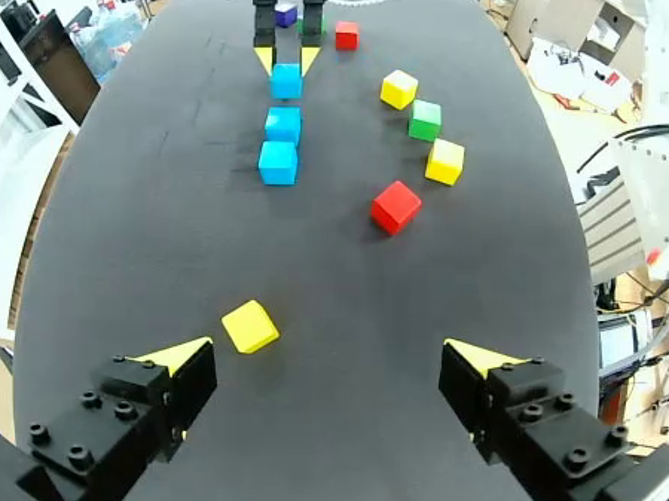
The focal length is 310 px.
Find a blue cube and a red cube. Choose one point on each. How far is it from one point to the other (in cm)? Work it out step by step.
Blue cube: at (277, 156), depth ≈ 28.0 cm
Red cube: at (396, 204), depth ≈ 25.9 cm
Difference in the image plane ≈ 11.3 cm
Depth difference = 28.0 − 25.9 = 2.1 cm
Distance = √(difference in the image plane² + depth difference²) = √(11.3² + 2.1²) = 11.5 cm
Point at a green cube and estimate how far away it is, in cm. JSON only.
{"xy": [425, 115], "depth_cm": 29.8}
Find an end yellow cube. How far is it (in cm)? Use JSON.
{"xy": [446, 159], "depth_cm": 27.4}
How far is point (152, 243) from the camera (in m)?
0.278
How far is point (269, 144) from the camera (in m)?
0.286
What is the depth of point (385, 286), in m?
0.260
